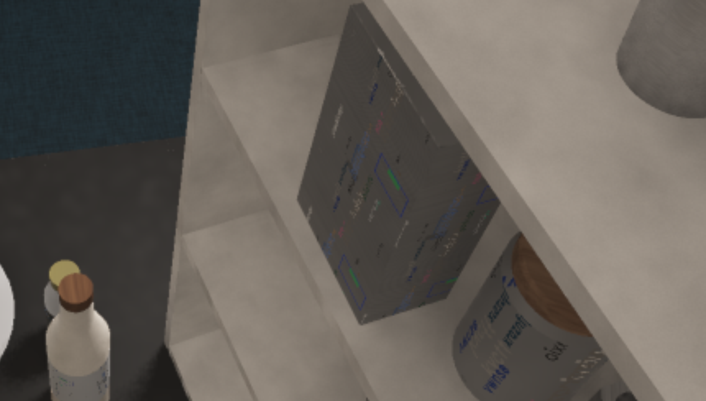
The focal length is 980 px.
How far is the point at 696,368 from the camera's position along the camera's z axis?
1.205ft

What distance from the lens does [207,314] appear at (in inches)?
40.97

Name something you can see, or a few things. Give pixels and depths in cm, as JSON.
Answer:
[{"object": "box", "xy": [389, 181], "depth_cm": 51.9}]

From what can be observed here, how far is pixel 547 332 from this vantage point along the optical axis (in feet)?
1.688

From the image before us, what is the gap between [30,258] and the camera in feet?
3.601

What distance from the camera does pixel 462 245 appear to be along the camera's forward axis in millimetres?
571

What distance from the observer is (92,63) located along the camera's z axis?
2496mm
